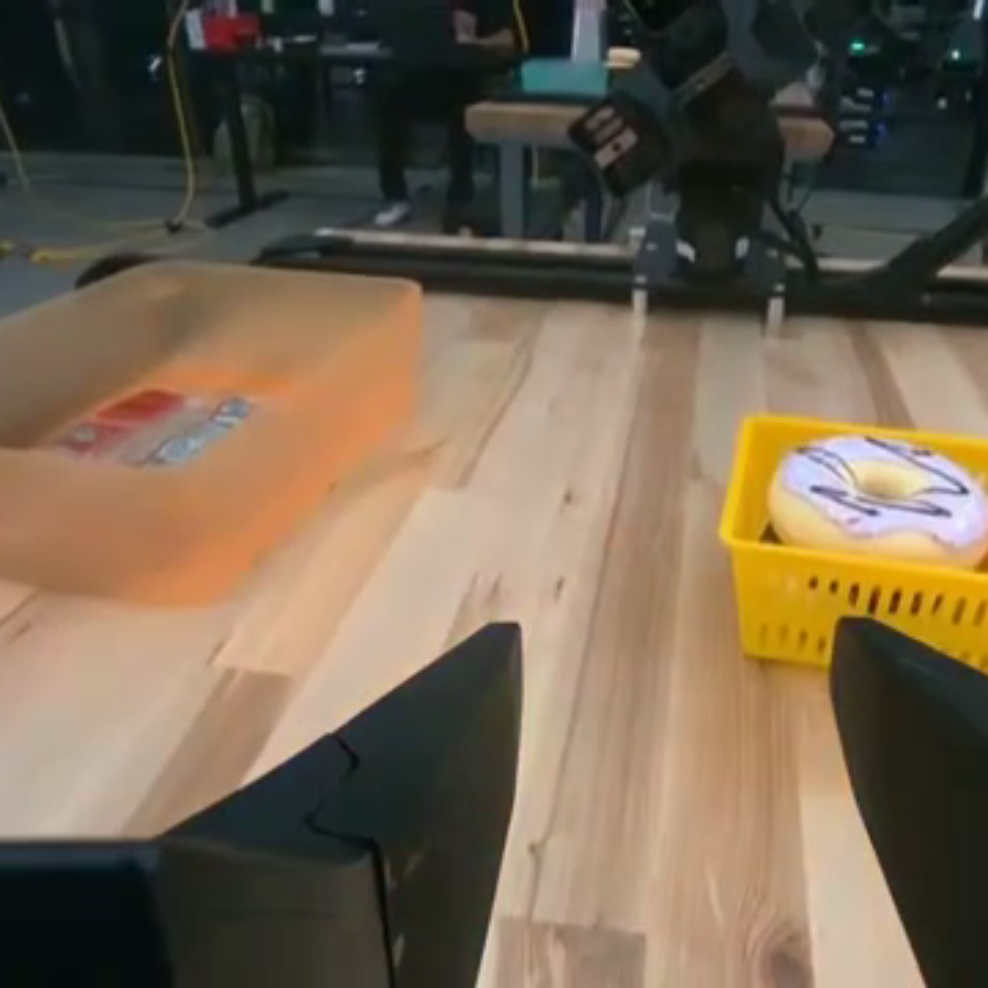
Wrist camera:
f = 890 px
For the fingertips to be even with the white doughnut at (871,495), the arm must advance 21.2 centimetres.
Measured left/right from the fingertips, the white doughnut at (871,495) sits 8.6 centimetres to the right.
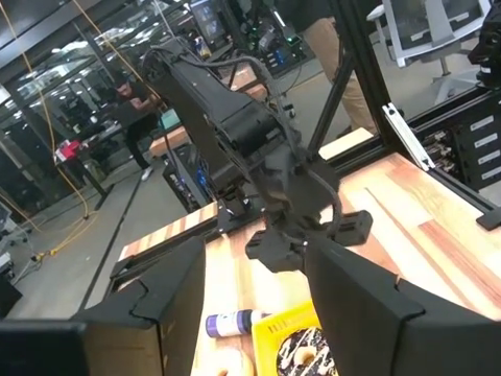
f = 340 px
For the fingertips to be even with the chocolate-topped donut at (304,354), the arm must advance 19.7 centimetres.
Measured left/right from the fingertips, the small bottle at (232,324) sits 0.6 centimetres to the left.
